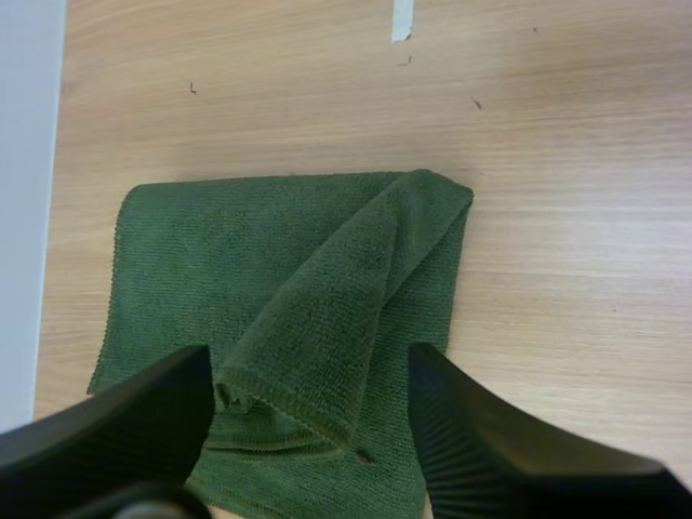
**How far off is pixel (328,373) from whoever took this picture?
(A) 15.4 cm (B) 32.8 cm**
(A) 15.4 cm

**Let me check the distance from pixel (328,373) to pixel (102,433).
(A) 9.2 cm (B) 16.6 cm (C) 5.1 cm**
(A) 9.2 cm

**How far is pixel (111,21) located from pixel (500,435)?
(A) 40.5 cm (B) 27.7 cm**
(A) 40.5 cm

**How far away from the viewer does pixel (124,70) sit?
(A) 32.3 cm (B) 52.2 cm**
(A) 32.3 cm

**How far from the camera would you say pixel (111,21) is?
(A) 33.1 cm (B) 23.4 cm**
(A) 33.1 cm

